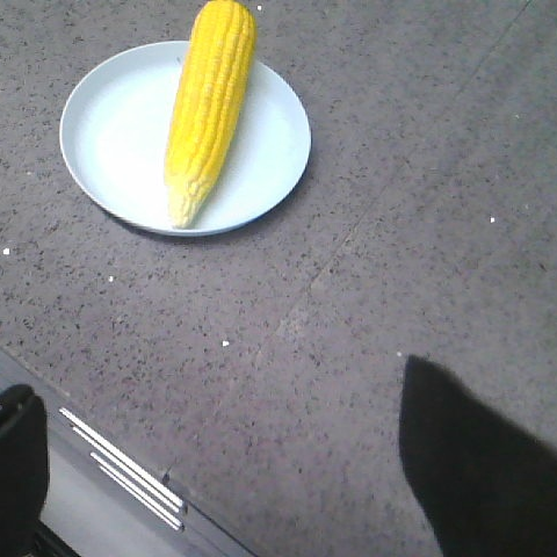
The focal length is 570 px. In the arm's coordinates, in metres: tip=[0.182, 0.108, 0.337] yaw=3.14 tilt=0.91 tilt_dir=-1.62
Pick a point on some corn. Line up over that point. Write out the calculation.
Corn: at (216, 69)
Spot straight below the gripper: (205, 544)
Gap right in the image ≈ 0.006 m
Gap up in the image ≈ 0.292 m
Image right, in the arm's axes = (cos(yaw), sin(yaw)) = (cos(3.14), sin(3.14)) = (-1.000, 0.002)
Image up, in the arm's axes = (-sin(yaw), cos(yaw)) = (-0.002, -1.000)
Move = gap right × image right + gap up × image up = 0.006 × (-1.000, 0.002) + 0.292 × (-0.002, -1.000) = (-0.007, -0.292) m
Goal = tip + move = (0.182, 0.108) + (-0.007, -0.292) = (0.175, -0.184) m
Length of the move = √((-0.007)² + (-0.292)²) = 0.292 m
Lined up before moving (within 0.02 m)? 0.292 ≥ 0.02, so no
